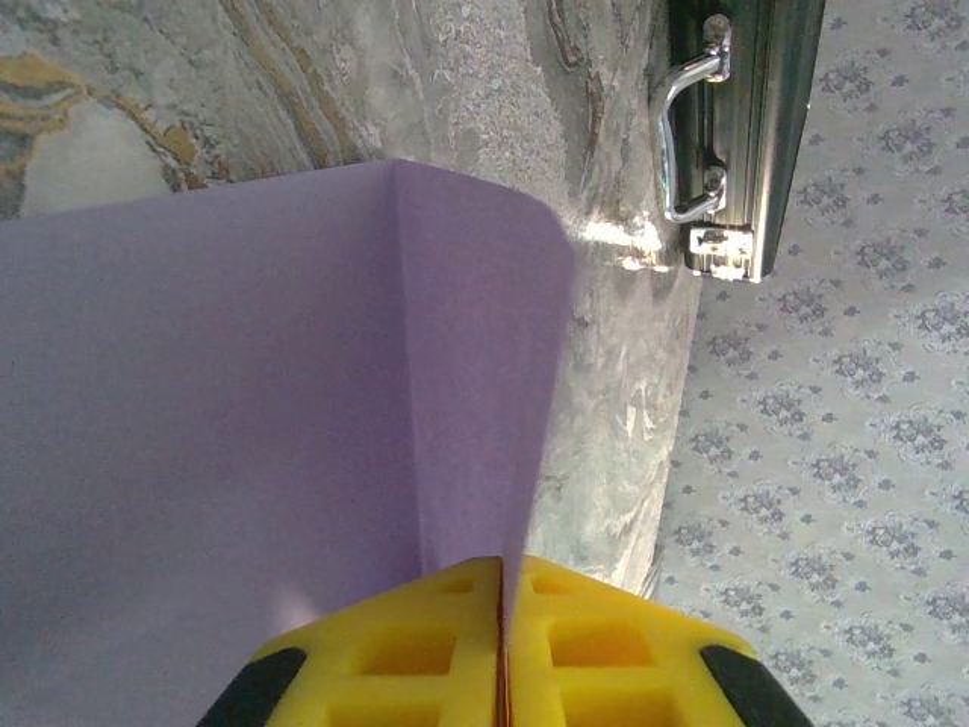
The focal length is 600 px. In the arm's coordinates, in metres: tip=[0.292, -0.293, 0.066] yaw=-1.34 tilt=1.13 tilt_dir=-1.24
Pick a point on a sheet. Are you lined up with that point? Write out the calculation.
Sheet: pixel (227, 424)
Going straight down, the gripper lands at: (272, 511)
Offset right in the image ≈ -0.007 m
Offset up in the image ≈ 0.021 m
Image right, in the arm's axes = (cos(yaw), sin(yaw)) = (cos(-1.34), sin(-1.34)) = (0.229, -0.973)
Image up, in the arm's axes = (-sin(yaw), cos(yaw)) = (0.973, 0.229)
Move = offset right × image right + offset up × image up = -0.007 × (0.229, -0.973) + 0.021 × (0.973, 0.229) = (0.019, 0.012) m
New position = tip + move = (0.292, -0.293) + (0.019, 0.012) = (0.311, -0.281) m
Length of the move = √(0.019² + 0.012²) = 0.022 m
Lined up (within 0.02 m)? 0.022 ≥ 0.02, so no
